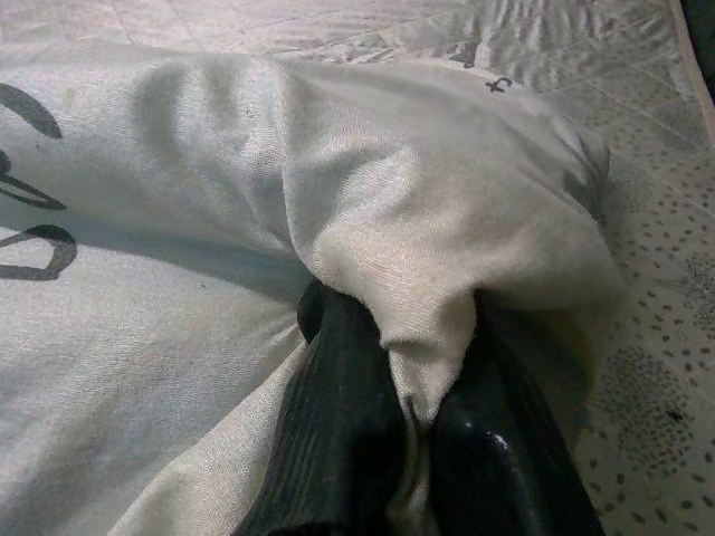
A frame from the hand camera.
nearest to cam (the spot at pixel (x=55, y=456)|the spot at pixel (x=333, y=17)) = The spot at pixel (x=55, y=456)
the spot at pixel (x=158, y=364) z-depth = 8.6 cm
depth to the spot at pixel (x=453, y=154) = 7.7 cm
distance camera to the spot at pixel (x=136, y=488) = 8.1 cm
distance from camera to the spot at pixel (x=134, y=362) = 8.6 cm
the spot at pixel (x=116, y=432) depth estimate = 8.2 cm
